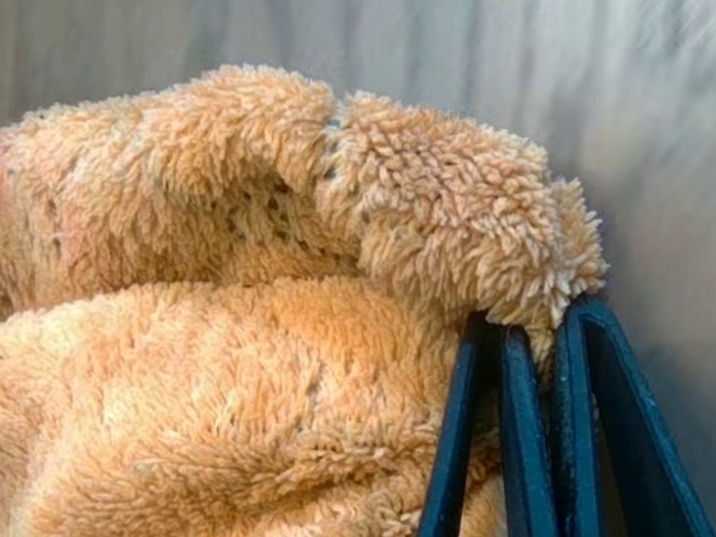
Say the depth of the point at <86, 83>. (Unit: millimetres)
About 196 millimetres.
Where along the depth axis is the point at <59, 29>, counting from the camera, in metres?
0.197 metres or so.
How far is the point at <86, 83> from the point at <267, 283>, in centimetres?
That's roughly 9.1 centimetres.
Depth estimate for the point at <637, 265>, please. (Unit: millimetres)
Approximately 139 millimetres.
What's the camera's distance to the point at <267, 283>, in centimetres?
Somewhere near 13.0 centimetres.
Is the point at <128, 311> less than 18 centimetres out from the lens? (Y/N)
Y
